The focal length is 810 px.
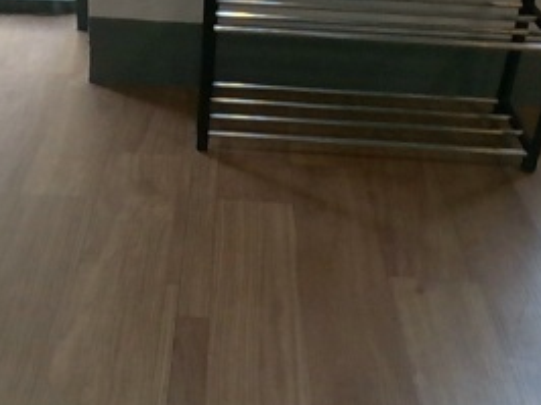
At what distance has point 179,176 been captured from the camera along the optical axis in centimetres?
117.6

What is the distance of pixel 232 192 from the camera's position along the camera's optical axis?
1.142 metres

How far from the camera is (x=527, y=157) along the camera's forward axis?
1256 mm

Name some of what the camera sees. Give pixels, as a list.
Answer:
- rack (383,23)
- grey-skirted wall (141,51)

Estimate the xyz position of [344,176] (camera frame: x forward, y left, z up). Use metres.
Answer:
(1.206, -0.105, 0.038)

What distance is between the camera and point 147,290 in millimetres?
926

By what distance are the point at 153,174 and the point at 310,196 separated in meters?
0.228

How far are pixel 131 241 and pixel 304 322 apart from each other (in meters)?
0.255

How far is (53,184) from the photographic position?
1.133 metres

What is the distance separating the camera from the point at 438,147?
127.0 centimetres

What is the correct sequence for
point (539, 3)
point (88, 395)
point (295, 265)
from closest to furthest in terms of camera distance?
point (88, 395), point (295, 265), point (539, 3)

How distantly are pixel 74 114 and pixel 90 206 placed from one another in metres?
0.313

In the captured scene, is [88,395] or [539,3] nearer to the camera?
[88,395]

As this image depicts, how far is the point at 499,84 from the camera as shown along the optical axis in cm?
146.8

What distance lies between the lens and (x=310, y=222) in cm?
108.3

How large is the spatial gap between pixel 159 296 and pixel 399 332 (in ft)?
0.881

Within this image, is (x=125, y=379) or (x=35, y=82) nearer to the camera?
(x=125, y=379)

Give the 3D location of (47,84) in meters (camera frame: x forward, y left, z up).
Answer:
(1.456, 0.409, 0.216)
